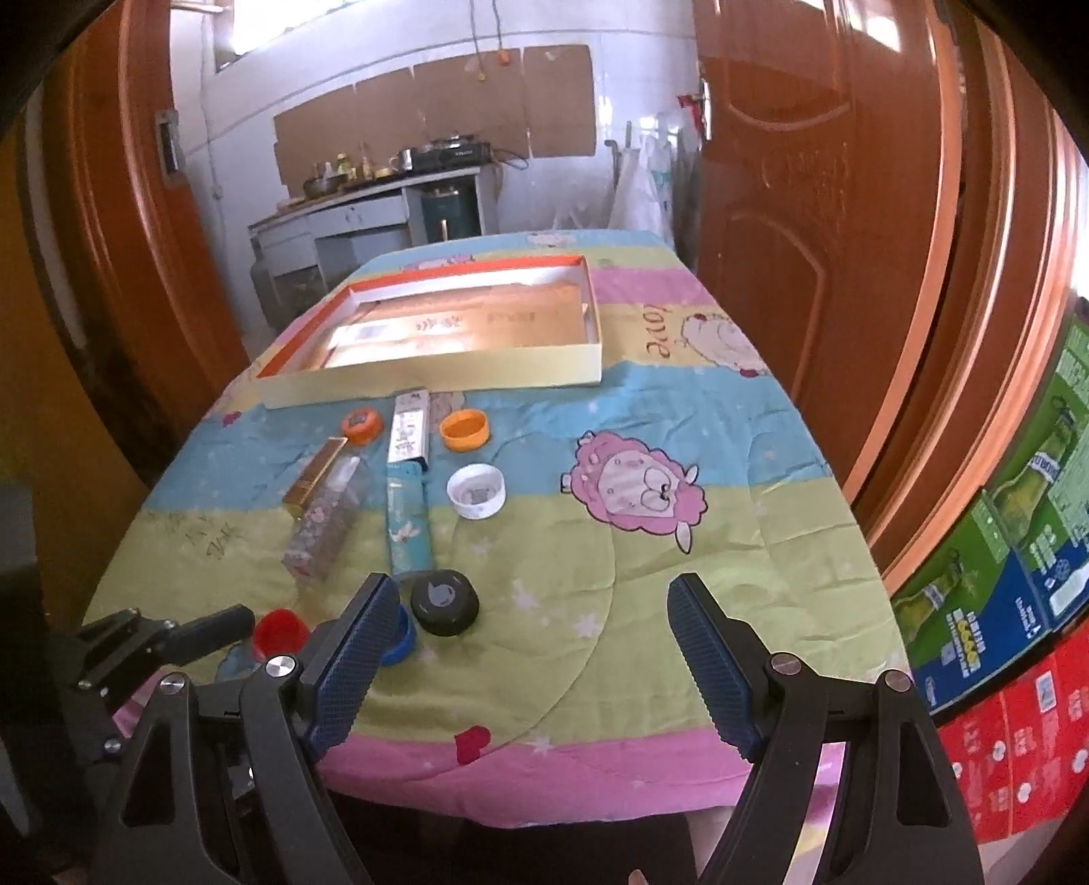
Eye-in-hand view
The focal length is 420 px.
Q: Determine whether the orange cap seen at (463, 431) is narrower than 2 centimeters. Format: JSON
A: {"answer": false}
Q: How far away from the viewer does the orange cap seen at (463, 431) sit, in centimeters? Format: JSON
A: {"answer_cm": 26.5}
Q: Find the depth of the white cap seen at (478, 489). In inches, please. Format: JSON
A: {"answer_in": 8.9}
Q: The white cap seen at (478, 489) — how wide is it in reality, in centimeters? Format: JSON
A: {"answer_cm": 3.0}
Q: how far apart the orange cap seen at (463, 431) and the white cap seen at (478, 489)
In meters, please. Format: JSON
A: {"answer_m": 0.054}
